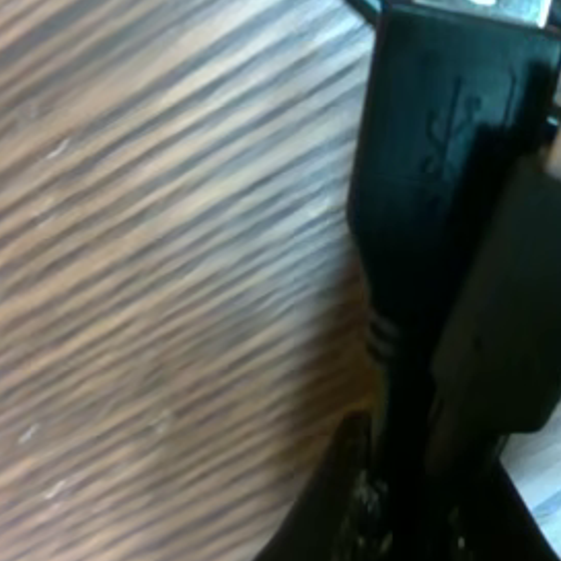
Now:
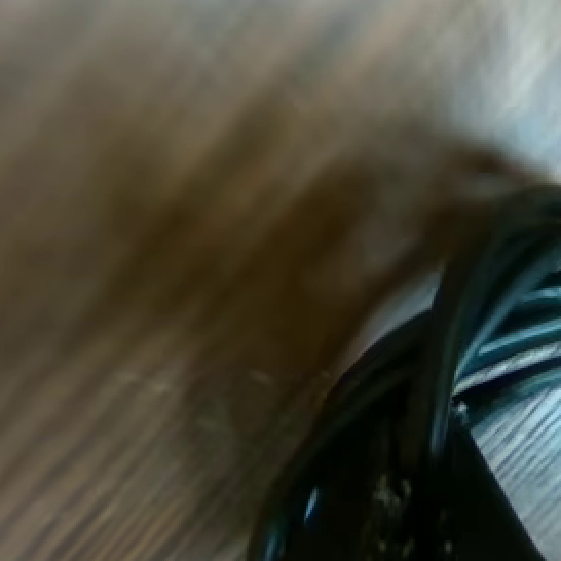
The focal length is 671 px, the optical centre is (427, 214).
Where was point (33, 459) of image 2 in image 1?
out of view
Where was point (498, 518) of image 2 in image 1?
on the gripper
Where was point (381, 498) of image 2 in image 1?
on the gripper
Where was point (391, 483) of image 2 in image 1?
on the gripper
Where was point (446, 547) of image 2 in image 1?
on the gripper
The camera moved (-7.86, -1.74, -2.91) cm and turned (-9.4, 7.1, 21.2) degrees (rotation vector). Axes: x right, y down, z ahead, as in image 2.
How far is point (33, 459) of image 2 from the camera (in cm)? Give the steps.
In image 1: out of view, so can't triangulate
Depth ≈ 11.4 cm
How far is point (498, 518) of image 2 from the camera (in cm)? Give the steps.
In image 1: it moves with the camera, so can't triangulate
Depth ≈ 6.4 cm
